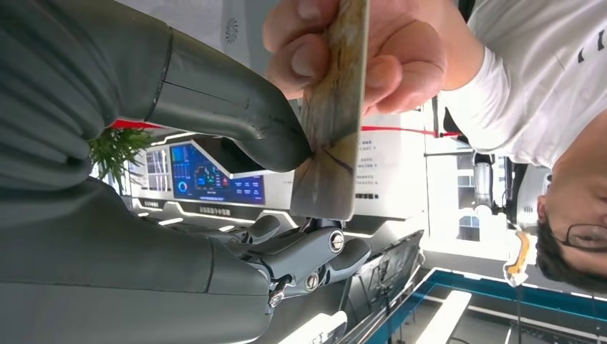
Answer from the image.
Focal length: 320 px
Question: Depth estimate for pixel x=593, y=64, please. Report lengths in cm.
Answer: Close to 49.6 cm.

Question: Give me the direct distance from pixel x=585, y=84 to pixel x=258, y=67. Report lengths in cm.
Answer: I'd say 88.2 cm.

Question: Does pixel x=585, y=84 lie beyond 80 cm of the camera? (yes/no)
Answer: No

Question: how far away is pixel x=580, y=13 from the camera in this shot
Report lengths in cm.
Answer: Roughly 48.6 cm.

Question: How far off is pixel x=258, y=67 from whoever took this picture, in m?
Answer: Maybe 1.109 m.

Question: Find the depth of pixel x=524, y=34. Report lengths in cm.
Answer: Somewhere near 51.3 cm.

